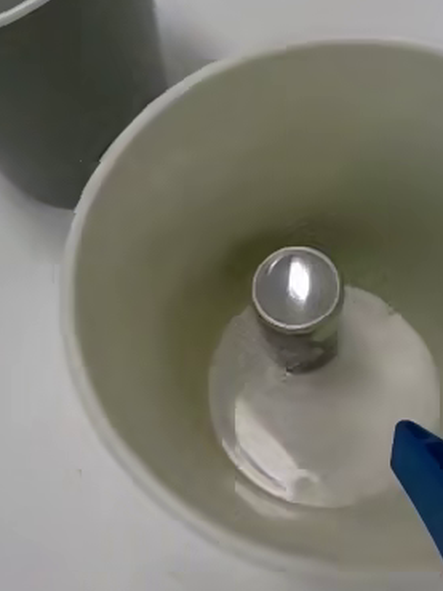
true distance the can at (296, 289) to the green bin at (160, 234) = 8.4 cm
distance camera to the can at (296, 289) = 35.5 cm
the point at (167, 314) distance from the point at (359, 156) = 13.5 cm
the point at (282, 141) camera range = 32.4 cm
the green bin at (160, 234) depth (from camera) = 32.1 cm
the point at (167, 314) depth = 36.3 cm
